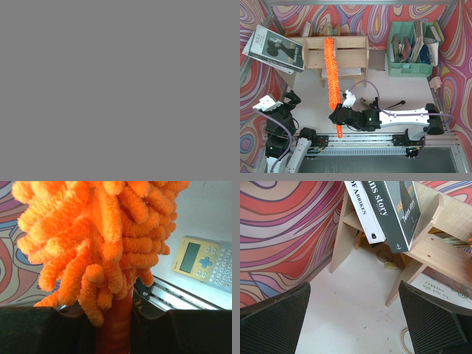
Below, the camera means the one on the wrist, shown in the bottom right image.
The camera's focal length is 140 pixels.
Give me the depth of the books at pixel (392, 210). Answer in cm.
Its depth is about 26.3 cm.
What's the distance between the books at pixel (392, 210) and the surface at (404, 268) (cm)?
Straight line: 46.7 cm.
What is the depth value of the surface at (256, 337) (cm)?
Close to 6.9 cm.
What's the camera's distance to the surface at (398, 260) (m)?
Maybe 0.714 m.
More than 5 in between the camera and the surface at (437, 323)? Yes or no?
no
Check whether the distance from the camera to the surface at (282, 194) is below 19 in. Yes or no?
yes
